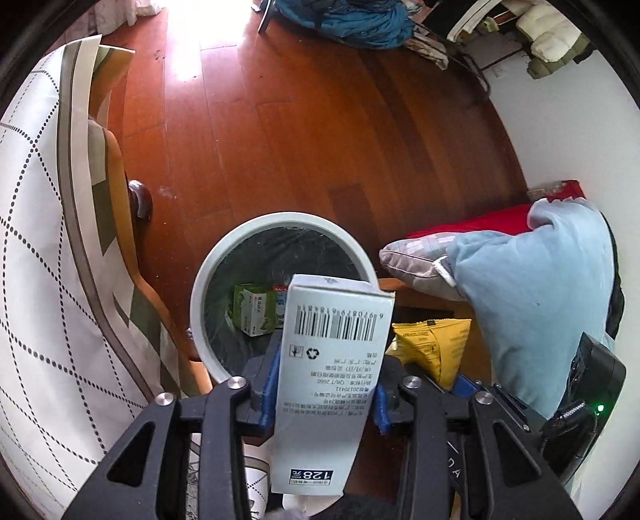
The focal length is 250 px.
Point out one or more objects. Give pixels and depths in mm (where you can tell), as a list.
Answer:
- round white trash bin (199,303): 244 mm
- light blue blanket (539,300)
- grey cushion (420,260): 354 mm
- tall white box (331,340): 79 mm
- reddish wooden floor (279,140): 560 mm
- green carton (256,308): 429 mm

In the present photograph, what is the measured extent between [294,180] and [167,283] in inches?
15.04

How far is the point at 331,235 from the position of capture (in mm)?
320

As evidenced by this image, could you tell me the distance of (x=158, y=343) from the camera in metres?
0.26

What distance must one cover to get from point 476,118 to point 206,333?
5.278ft

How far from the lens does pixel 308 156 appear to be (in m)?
0.59

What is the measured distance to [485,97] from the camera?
1014mm

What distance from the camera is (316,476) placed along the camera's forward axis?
8.5 cm

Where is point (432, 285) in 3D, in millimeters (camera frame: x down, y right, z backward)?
(19, 163, -336)

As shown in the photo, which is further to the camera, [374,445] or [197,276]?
[374,445]

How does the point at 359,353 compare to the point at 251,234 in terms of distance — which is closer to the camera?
the point at 359,353

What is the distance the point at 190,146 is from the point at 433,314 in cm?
64.4

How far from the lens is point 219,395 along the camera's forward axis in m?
0.07

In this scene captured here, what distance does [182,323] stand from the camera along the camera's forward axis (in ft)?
1.50

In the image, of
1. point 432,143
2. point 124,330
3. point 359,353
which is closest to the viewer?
point 359,353

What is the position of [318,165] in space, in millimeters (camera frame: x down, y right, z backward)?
(-278, -8, -601)

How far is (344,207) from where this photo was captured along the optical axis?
0.63m

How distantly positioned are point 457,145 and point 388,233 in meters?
0.65
